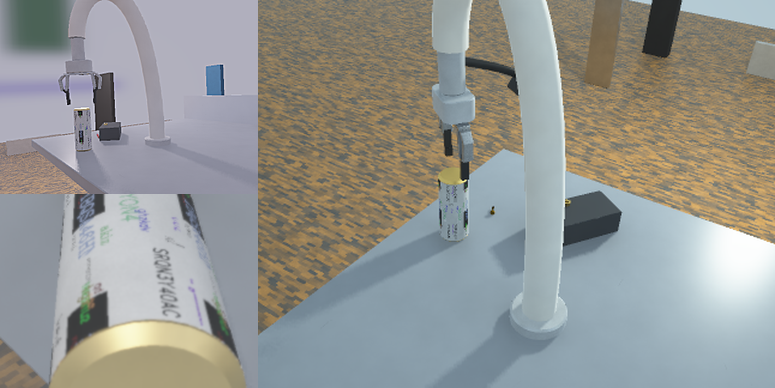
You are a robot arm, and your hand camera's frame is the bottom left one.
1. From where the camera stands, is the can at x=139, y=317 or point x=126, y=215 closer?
the can at x=139, y=317
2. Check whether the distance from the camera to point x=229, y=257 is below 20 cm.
no
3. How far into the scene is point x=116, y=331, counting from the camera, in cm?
16.0 cm
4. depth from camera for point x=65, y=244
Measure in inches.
8.7 in
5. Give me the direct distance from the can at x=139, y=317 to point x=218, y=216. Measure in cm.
14.1 cm
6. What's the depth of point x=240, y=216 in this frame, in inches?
11.5 in
